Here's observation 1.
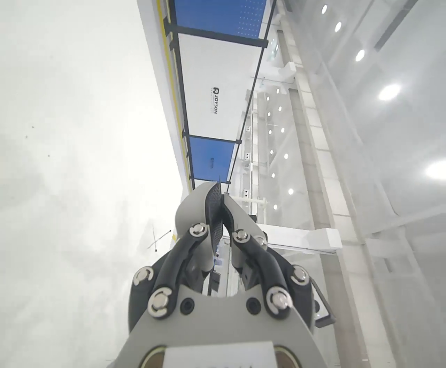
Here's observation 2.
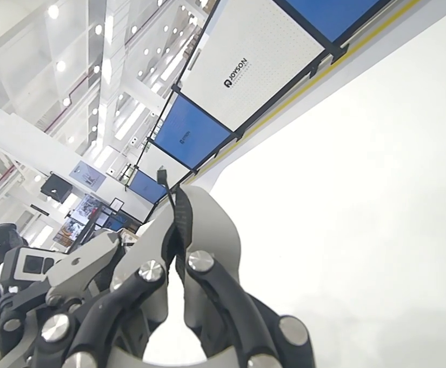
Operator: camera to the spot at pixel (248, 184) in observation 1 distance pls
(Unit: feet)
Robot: 16.1 ft.
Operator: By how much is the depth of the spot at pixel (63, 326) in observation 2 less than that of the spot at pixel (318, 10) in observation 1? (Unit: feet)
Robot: 14.4 ft.
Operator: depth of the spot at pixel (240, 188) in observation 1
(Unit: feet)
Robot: 15.5 ft.
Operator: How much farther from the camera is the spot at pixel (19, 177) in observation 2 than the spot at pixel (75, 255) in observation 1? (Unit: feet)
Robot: 12.5 ft.
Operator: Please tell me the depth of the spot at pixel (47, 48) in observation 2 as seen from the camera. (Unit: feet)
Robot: 12.1 ft.
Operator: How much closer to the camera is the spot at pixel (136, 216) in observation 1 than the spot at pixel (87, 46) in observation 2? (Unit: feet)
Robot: 13.1 ft.
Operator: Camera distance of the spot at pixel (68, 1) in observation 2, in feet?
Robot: 11.8 ft.
